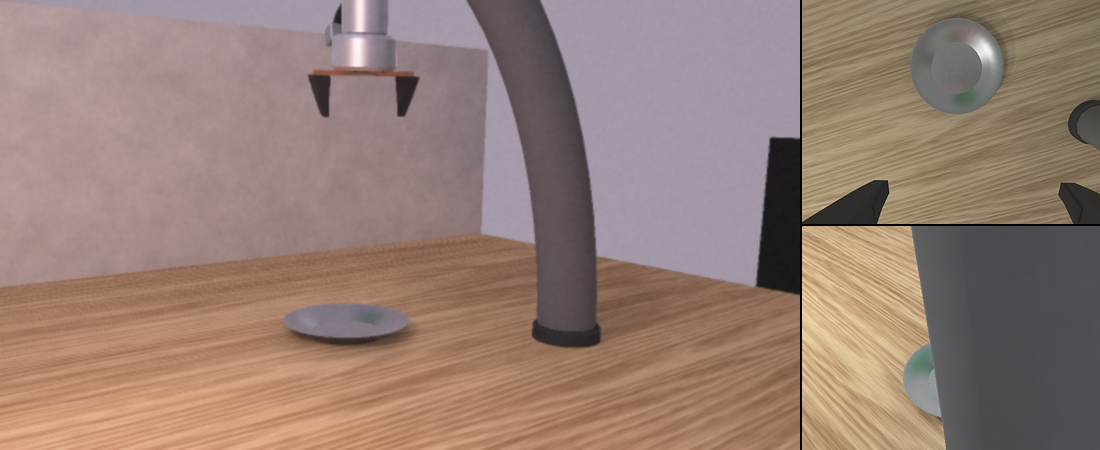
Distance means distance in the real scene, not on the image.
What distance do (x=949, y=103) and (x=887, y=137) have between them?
0.148 m

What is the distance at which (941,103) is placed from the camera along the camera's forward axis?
0.372m

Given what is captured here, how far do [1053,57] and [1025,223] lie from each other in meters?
0.384

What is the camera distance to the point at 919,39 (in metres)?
0.337

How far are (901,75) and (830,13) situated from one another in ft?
0.512

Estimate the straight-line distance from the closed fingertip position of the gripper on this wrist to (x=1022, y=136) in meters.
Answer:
0.332

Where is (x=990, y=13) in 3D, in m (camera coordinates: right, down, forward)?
(0.071, -0.174, 0.343)

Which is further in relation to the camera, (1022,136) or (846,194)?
(846,194)

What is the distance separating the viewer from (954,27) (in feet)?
1.102

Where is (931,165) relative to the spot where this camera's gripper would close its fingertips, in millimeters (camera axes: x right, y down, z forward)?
(-54, 76, 321)

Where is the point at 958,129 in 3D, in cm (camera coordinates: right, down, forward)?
(1.6, 3.5, 40.1)

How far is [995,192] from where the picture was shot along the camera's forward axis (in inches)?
17.35

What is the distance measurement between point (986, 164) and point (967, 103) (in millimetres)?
147

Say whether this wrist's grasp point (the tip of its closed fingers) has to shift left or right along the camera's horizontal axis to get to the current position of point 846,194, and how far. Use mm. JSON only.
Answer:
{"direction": "left", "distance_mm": 247}

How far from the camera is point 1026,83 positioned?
14.74 inches

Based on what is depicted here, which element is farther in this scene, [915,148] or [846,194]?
[846,194]

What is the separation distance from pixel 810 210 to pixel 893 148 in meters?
0.251

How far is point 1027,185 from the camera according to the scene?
436mm

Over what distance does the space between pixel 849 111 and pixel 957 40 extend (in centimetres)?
25.2

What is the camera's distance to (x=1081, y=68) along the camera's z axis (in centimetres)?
36.6

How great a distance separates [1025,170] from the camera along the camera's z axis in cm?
42.5

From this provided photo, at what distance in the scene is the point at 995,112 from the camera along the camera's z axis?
15.38 inches

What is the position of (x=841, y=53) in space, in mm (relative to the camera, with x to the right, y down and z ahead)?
(-200, -106, 364)
